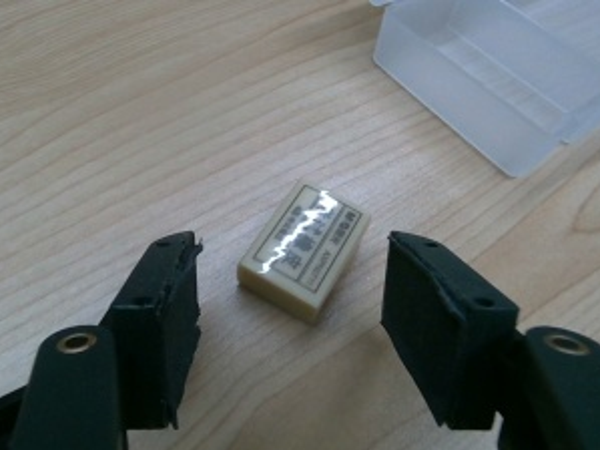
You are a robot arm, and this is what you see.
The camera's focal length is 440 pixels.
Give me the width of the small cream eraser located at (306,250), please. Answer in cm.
2.3 cm

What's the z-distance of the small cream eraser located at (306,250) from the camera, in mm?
110 mm

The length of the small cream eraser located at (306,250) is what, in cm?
3.3 cm

